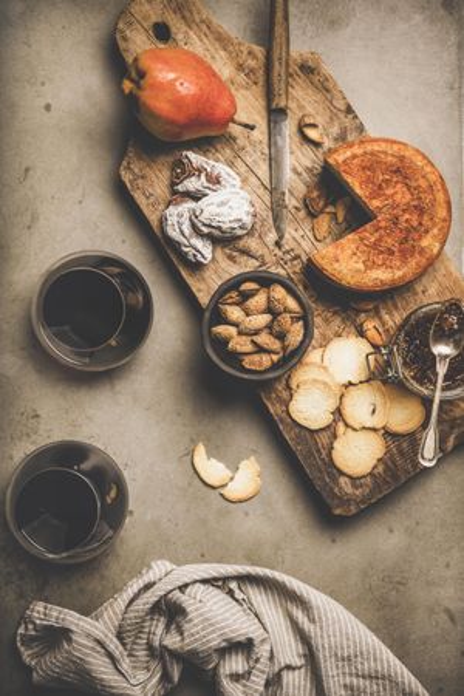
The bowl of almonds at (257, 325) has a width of 9.4 cm.
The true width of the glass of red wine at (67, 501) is 9.8 cm.
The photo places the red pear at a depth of 87.7 cm.
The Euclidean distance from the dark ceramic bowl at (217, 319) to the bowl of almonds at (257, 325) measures 3.6 cm.
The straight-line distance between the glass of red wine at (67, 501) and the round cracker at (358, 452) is 25.0 cm.
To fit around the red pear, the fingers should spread 7.5 cm.
